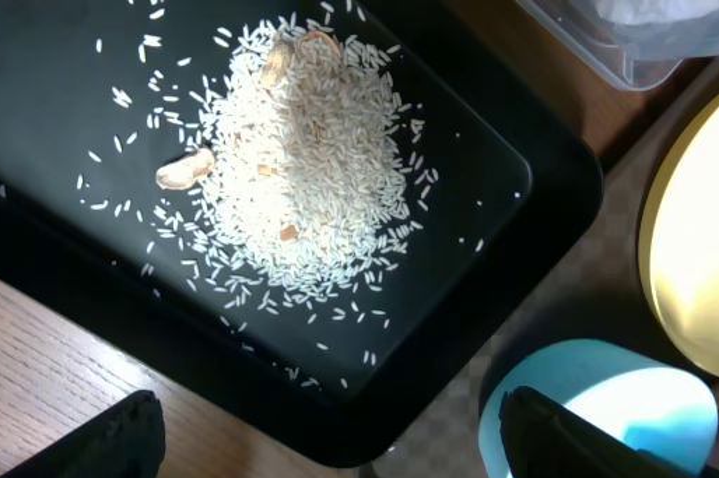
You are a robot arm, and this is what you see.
[request] What forward advance puts the fingertips level with the light blue bowl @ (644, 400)? Reply in plain English.
[reply] The remaining forward travel before the fingers are even with the light blue bowl is 9.1cm.
[request] To grab the yellow plate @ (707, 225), do I steer left or right? Reply in plain English.
[reply] With respect to the fingers, the yellow plate is located on the right.
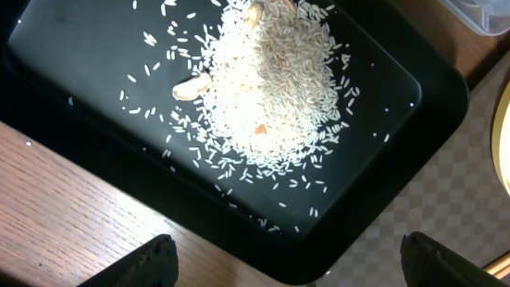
[request] What forward advance puts the fingertips level with the black tray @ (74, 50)? Reply in plain English.
[reply] The remaining forward travel before the fingers are even with the black tray is 12.8cm.
[request] To grab the black tray, do I steer left or right? Reply in plain English.
[reply] With respect to the fingers, the black tray is located on the left.
